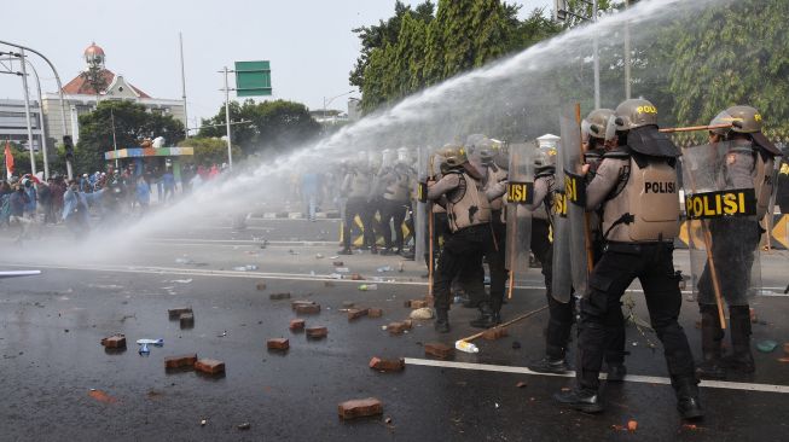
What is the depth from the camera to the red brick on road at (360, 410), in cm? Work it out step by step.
Edges: (337, 411), (383, 405)
Physical size parallel to the image plane ~ 30.4 cm
Size in the image = sqrt((383 - 337)**2 + (411 - 405)**2) = 46 px
Focal length ~ 680 px
Distance from the camera = focal length * physical size / size in the image = 680 * 30.4 / 46 = 449.4 cm
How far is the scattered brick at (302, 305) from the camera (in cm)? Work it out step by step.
Edges: (291, 307), (316, 302)
Physical size parallel to the image plane ~ 29.5 cm
Size in the image = sqrt((316 - 291)**2 + (307 - 302)**2) = 25 px
Distance from the camera = focal length * physical size / size in the image = 680 * 29.5 / 25 = 802.4 cm
